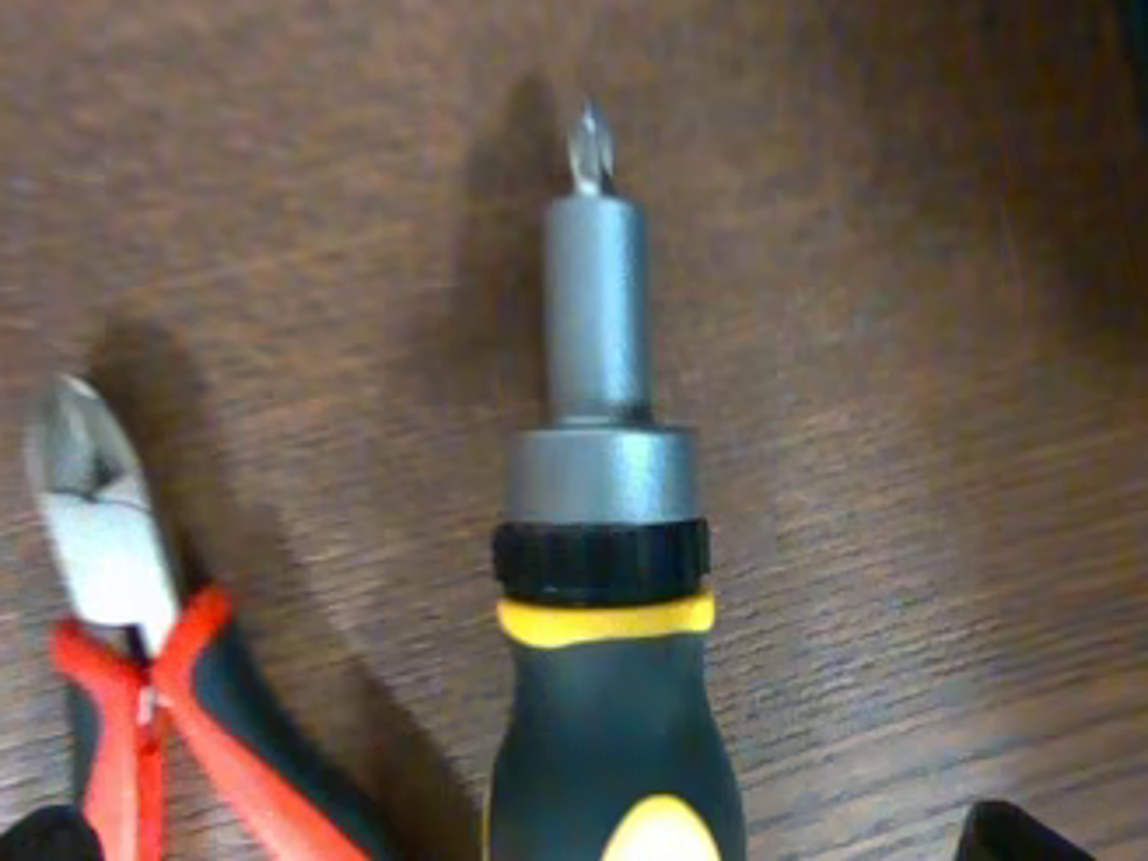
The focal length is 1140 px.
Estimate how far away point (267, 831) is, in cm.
13.4
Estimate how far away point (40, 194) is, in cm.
13.7
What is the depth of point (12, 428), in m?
0.141
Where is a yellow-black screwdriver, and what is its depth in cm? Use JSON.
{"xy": [610, 831], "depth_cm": 11.8}
